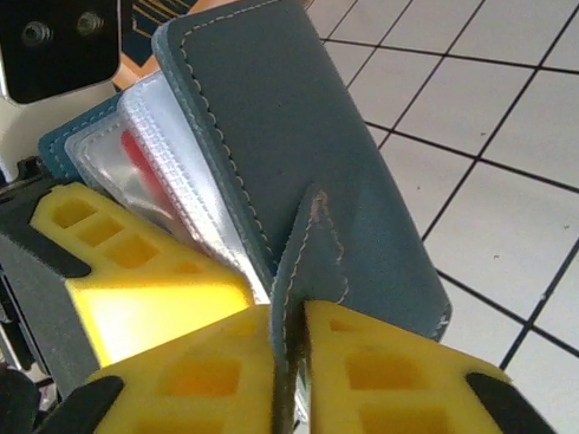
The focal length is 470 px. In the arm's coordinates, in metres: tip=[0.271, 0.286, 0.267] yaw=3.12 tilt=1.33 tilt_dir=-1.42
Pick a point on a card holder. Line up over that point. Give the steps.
Card holder: pixel (300, 173)
Going straight down, the gripper lands: below the picture
Gap right in the picture ~ 0.010 m
Gap up in the picture ~ 0.029 m
Picture right, in the arm's axes = (cos(yaw), sin(yaw)) = (cos(3.12), sin(3.12)) = (-1.000, 0.022)
Picture up, in the arm's axes = (-sin(yaw), cos(yaw)) = (-0.022, -1.000)
Move = gap right * picture right + gap up * picture up = 0.010 * (-1.000, 0.022) + 0.029 * (-0.022, -1.000) = (-0.011, -0.029) m
Target = tip + move = (0.271, 0.286) + (-0.011, -0.029) = (0.260, 0.257) m
Length of the move = sqrt((-0.011)**2 + (-0.029)**2) = 0.031 m
Already lined up (within 0.02 m)? 0.031 >= 0.02, so no
